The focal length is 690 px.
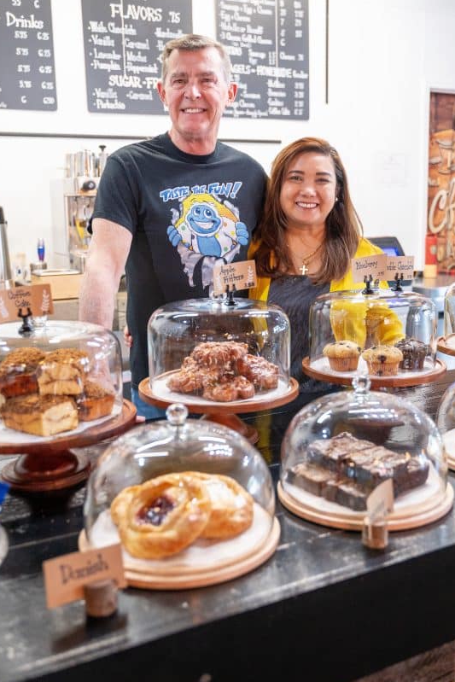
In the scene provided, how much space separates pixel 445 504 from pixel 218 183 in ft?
5.18

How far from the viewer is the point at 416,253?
5.45m

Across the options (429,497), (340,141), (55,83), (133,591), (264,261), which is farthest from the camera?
(340,141)

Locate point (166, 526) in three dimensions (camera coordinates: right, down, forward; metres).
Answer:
(-0.10, 0.31, 1.16)

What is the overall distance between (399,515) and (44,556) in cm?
65

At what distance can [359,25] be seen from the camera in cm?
488

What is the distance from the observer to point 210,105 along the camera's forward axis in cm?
249

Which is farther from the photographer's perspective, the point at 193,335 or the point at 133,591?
the point at 193,335

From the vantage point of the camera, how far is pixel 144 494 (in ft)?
4.02

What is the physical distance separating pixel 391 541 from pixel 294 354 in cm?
129

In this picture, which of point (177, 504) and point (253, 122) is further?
point (253, 122)

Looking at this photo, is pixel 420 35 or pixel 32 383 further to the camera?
pixel 420 35

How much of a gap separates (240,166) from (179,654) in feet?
6.43

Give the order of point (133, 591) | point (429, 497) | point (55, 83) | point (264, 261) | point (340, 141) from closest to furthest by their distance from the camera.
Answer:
point (133, 591) → point (429, 497) → point (264, 261) → point (55, 83) → point (340, 141)

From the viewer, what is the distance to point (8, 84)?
3909mm

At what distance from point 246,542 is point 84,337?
76 centimetres

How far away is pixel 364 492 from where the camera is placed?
4.30 feet

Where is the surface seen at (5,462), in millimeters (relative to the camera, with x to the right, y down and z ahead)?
(-544, 296, 1718)

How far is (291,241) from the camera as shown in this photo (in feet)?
8.36

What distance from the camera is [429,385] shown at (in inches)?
90.0

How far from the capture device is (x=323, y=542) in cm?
125

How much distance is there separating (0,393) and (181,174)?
126cm

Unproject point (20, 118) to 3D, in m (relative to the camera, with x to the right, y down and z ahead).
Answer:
(-1.19, -1.28, 3.97)
